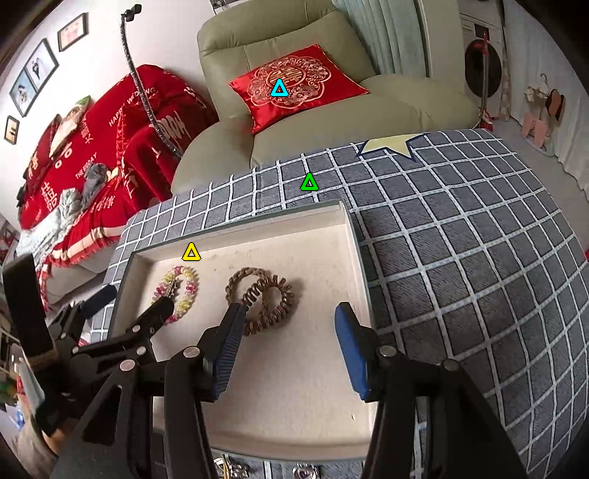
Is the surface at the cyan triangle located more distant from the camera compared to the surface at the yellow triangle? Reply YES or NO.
YES.
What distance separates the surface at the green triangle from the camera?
0.282 metres.
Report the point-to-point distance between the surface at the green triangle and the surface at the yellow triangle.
0.173 metres.
